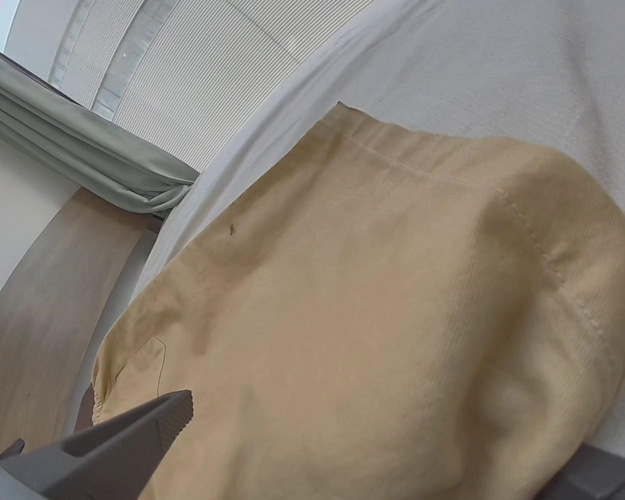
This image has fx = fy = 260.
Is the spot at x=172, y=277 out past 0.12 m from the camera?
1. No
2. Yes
2
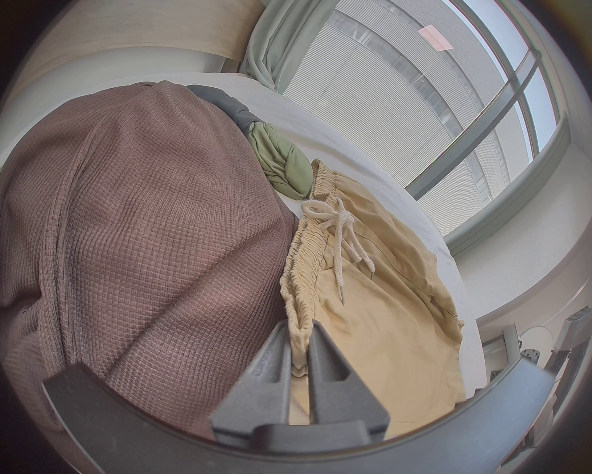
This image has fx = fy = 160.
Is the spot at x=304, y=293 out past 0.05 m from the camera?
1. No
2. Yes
2
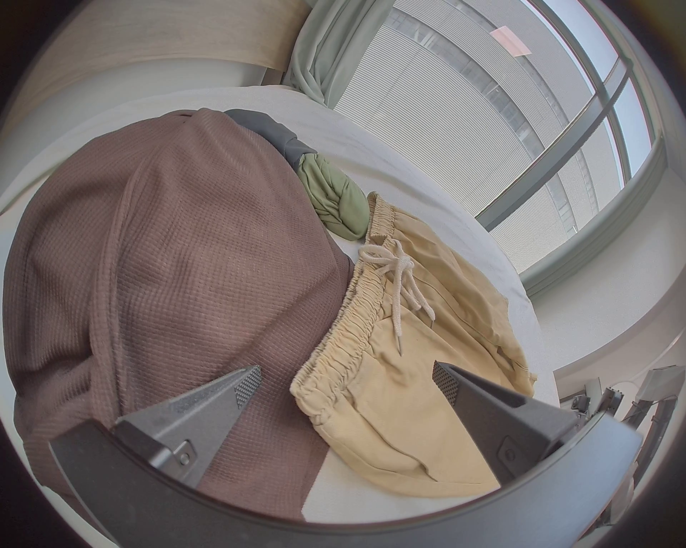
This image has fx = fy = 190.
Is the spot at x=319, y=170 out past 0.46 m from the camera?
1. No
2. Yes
1
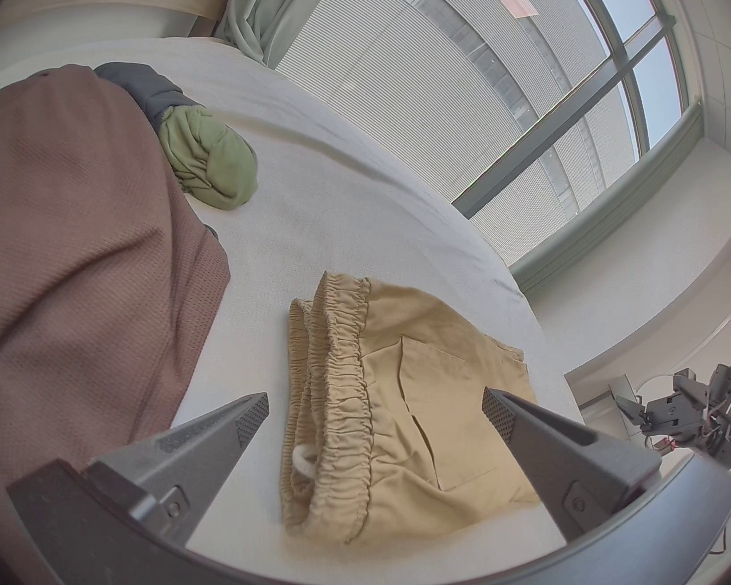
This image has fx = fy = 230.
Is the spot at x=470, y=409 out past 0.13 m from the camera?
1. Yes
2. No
1
